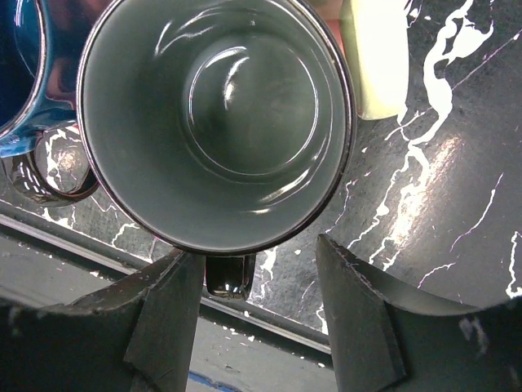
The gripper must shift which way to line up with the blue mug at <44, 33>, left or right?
left
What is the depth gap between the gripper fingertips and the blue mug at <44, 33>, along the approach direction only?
22 mm
